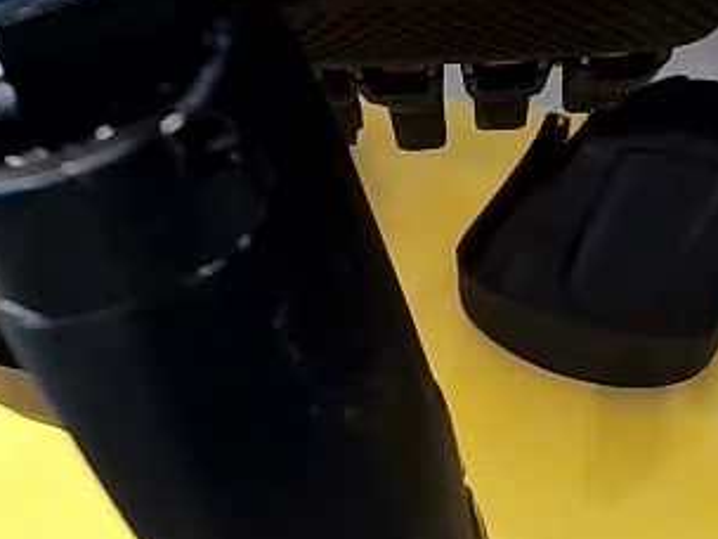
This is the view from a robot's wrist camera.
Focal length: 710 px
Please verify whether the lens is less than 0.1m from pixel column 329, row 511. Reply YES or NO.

YES

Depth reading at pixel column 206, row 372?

0.060m

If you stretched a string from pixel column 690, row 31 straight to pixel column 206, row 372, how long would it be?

0.060m

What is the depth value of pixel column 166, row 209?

0.055m

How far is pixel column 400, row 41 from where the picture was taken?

0.075m

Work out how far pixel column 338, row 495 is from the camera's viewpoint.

0.068m

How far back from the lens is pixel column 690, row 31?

0.074m

